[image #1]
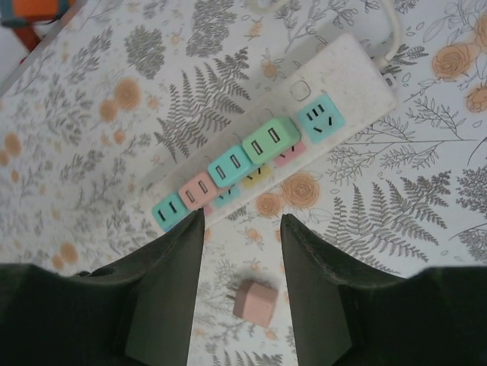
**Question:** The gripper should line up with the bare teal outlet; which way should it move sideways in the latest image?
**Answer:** Right.

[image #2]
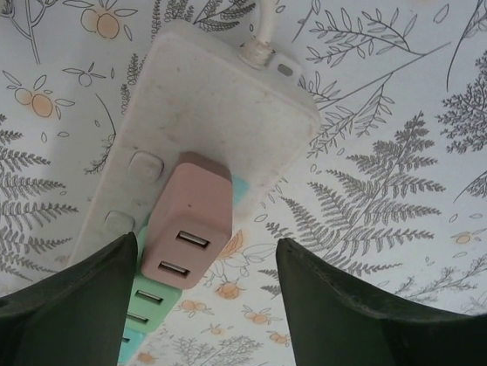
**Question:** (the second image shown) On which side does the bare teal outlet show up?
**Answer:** Left.

